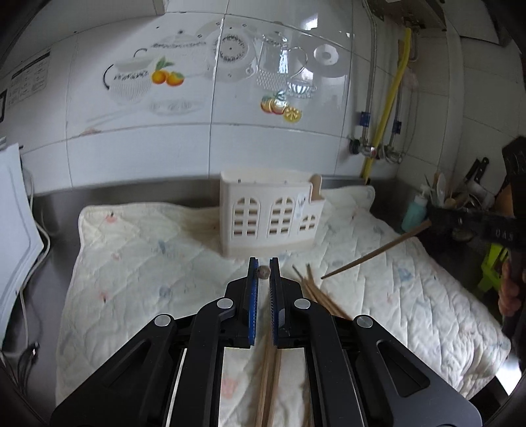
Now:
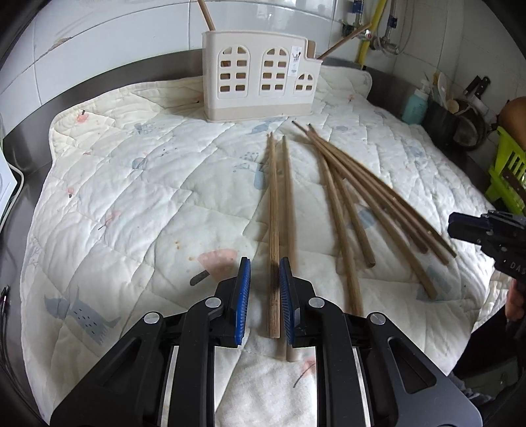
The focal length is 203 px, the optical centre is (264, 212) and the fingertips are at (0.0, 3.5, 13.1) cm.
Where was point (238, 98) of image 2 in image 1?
[249, 241]
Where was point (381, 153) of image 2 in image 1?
[368, 288]
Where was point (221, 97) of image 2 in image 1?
[234, 239]
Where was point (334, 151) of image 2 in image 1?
[322, 299]
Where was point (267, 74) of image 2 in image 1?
[275, 221]
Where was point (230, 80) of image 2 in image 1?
[242, 226]
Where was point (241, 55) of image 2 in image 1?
[252, 205]
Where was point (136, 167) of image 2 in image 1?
[163, 295]
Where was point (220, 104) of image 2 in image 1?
[233, 244]
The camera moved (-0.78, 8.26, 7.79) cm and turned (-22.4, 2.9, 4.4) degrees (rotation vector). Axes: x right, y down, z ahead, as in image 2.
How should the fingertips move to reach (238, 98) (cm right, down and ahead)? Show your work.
Match in image 1: (249, 241)
Lens distortion: too large to triangulate
Estimated depth: about 26.2 cm
Right of the camera: about -3.8 cm
Down from the camera: about -16.7 cm
From the fingertips = (right, down, depth) - fingertips = (-3.8, -16.7, 26.2) - (0.0, 3.5, 13.1) = (-3.8, -20.2, 13.1) cm
Between the fingers? no
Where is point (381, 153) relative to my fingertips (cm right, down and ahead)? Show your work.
Match in image 1: (368, 288)
Lens distortion: too large to triangulate
Estimated depth: about 26.2 cm
Right of the camera: about 17.6 cm
Down from the camera: about -8.9 cm
From the fingertips = (right, down, depth) - fingertips = (17.6, -8.9, 26.2) - (0.0, 3.5, 13.1) = (17.6, -12.4, 13.1) cm
Between the fingers? no
